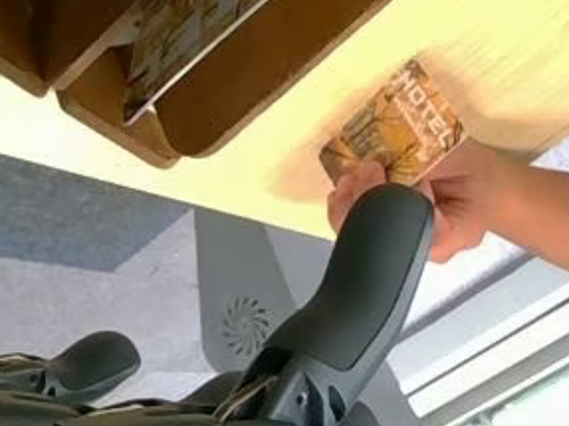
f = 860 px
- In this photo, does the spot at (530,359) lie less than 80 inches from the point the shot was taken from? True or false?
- false
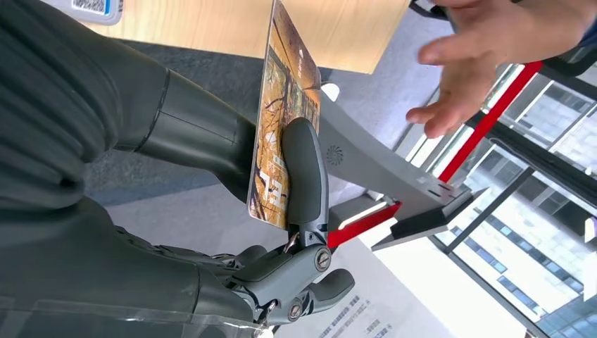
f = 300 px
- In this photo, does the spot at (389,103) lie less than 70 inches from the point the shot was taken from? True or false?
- false
